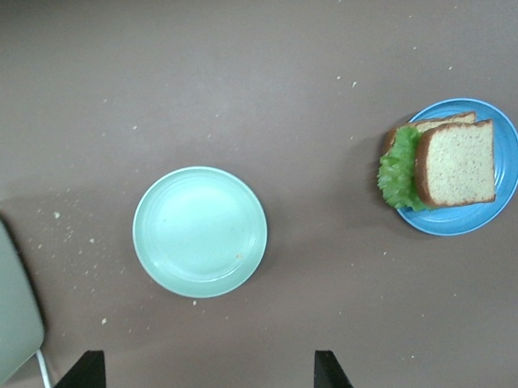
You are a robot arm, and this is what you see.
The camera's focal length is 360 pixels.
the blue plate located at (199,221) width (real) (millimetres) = 198
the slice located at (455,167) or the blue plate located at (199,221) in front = slice
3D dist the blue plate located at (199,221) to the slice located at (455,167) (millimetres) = 357
